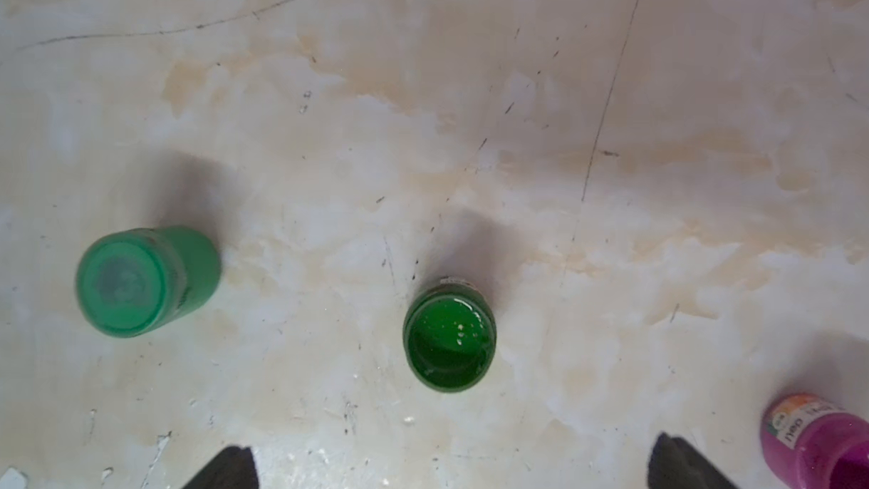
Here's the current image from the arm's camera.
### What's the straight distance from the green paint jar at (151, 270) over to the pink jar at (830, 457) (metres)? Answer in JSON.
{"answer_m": 0.229}

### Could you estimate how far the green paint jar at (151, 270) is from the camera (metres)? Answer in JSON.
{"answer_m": 0.158}

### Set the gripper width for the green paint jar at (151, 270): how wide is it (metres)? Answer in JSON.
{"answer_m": 0.031}

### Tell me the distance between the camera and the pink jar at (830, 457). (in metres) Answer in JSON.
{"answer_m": 0.155}

